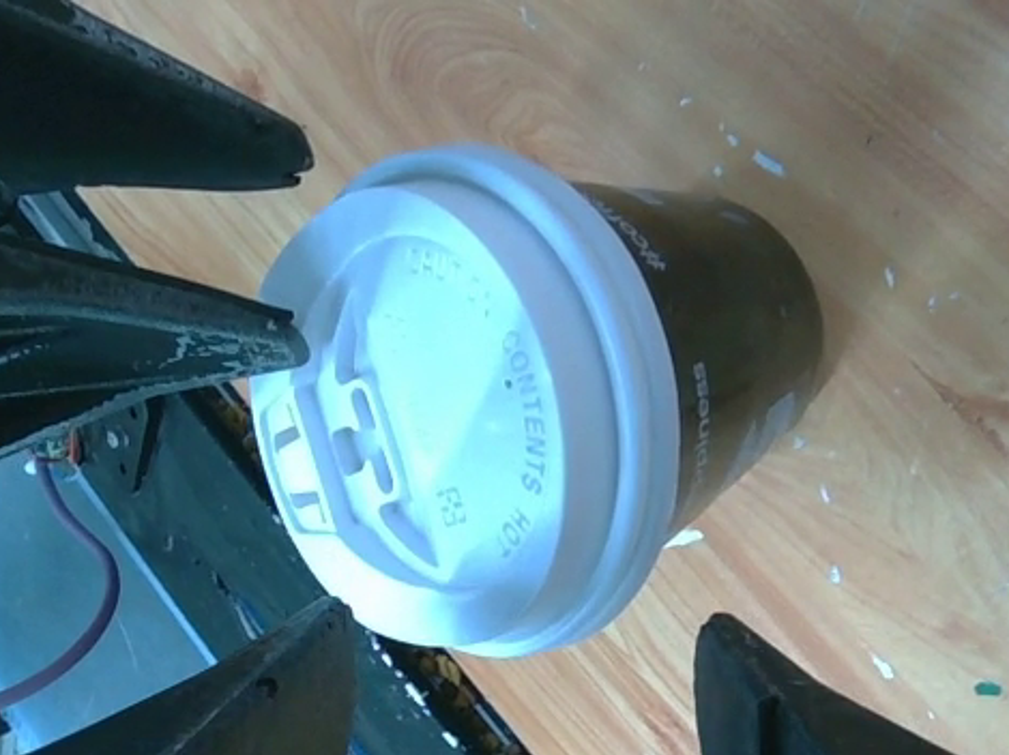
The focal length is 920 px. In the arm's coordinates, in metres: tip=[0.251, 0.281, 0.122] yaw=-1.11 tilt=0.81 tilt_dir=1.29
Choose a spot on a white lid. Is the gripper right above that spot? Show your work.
White lid: pixel (439, 423)
Spot straight below the gripper: (522, 620)
Gap right in the image: about -0.018 m
Gap up in the image: about 0.030 m
Image right, in the arm's axes = (cos(yaw), sin(yaw)) = (cos(-1.11), sin(-1.11)) = (0.445, -0.896)
Image up, in the arm's axes = (-sin(yaw), cos(yaw)) = (0.896, 0.445)
Move = gap right * image right + gap up * image up = -0.018 * (0.445, -0.896) + 0.030 * (0.896, 0.445) = (0.019, 0.029) m
Target = tip + move = (0.251, 0.281) + (0.019, 0.029) = (0.270, 0.310) m
Length of the move = sqrt(0.019^2 + 0.029^2) = 0.035 m
Lined up (within 0.02 m)? 0.035 >= 0.02, so no
